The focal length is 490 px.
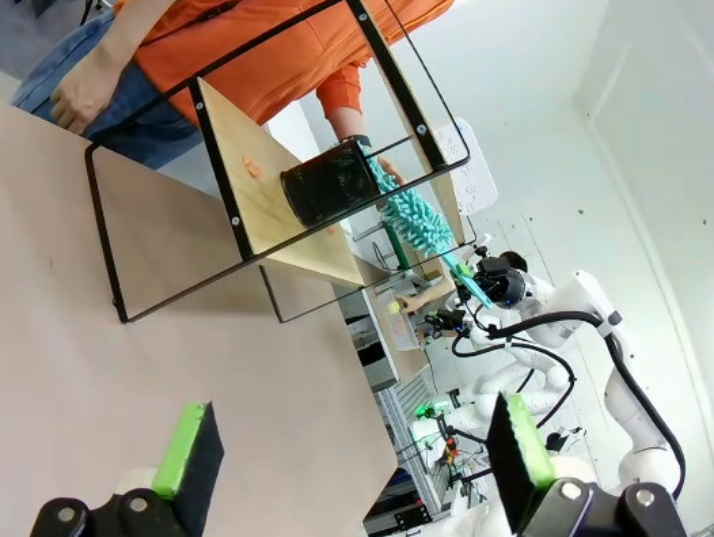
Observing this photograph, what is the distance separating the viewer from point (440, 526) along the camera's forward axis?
3.022 feet

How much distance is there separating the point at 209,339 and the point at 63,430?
0.278m

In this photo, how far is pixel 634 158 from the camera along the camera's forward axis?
307.2 cm

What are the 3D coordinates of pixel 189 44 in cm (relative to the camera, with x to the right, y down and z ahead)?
(-23.0, -31.2, 60.7)

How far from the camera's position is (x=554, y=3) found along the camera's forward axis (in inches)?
87.76

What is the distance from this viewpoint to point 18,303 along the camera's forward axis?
1.063 feet

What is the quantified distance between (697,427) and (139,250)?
4.235 meters

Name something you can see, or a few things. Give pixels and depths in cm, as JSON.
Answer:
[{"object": "shelf", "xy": [269, 199], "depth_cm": 51.2}]

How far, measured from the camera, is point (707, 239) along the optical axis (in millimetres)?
2476

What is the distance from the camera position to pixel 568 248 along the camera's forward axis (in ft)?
12.055

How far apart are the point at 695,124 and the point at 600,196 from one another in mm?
1528

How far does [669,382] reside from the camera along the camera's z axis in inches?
130.27

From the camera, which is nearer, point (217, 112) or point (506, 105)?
point (217, 112)

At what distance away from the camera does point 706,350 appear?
2.955 metres

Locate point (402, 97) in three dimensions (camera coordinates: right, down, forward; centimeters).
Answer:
(3.9, -14.3, 39.3)

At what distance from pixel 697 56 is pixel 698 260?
1.440 m

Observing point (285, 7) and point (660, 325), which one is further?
point (660, 325)
